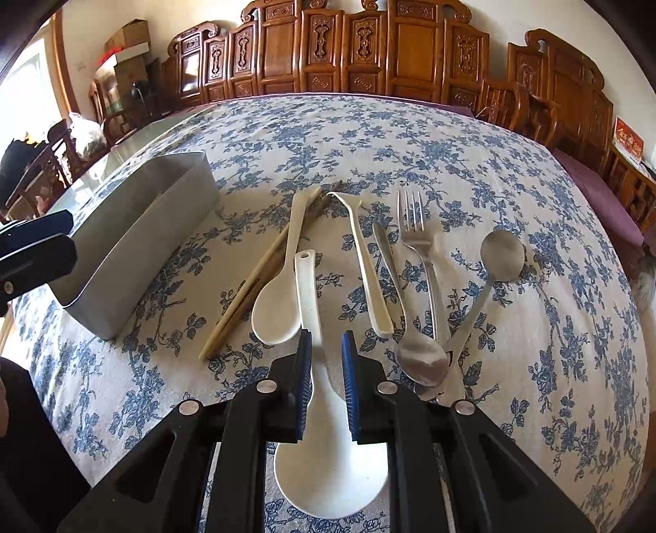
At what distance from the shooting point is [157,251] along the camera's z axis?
0.610 ft

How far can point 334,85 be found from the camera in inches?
39.09

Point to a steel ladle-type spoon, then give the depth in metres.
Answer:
(500,254), 0.170 metres

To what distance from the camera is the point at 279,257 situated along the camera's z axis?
19.4cm

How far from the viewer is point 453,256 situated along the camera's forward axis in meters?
0.187

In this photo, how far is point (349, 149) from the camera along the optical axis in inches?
11.92

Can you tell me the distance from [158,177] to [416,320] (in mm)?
334

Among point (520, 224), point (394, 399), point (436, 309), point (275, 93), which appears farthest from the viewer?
point (275, 93)

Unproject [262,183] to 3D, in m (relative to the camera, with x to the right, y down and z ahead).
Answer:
(-0.072, -0.104, 0.264)

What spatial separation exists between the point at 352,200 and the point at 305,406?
0.549 ft

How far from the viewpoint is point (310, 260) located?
17.0cm

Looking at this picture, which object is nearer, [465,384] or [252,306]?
[465,384]

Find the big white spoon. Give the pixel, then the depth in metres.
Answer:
[324,418], 0.117 metres

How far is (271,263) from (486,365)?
0.171 m

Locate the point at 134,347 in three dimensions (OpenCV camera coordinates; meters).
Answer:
(-0.150, 0.055, 0.149)

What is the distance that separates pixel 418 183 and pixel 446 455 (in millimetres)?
260

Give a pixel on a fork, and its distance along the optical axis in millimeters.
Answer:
(418, 246), 194 millimeters

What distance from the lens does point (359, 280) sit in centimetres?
17.8

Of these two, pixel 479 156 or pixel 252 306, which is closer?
pixel 252 306

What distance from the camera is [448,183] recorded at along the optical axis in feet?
0.828
